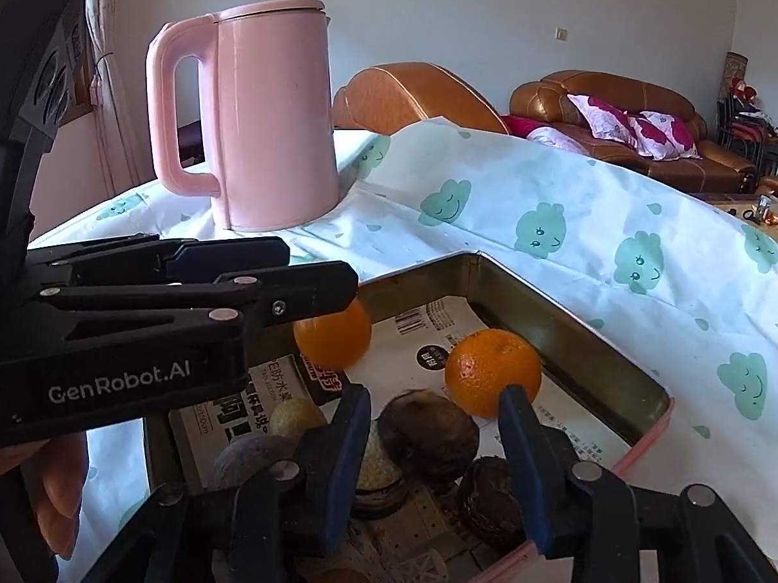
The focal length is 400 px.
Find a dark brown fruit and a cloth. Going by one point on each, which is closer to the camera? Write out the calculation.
Dark brown fruit: pixel (432, 438), depth ≈ 10.8 cm
Cloth: pixel (757, 414), depth ≈ 18.1 cm
Compare the depths: 10.8 < 18.1
Closer to the camera: dark brown fruit
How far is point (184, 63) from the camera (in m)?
1.531
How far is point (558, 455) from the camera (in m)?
0.079
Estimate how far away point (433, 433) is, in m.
0.108
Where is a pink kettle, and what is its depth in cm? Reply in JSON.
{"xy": [263, 71], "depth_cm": 27.3}
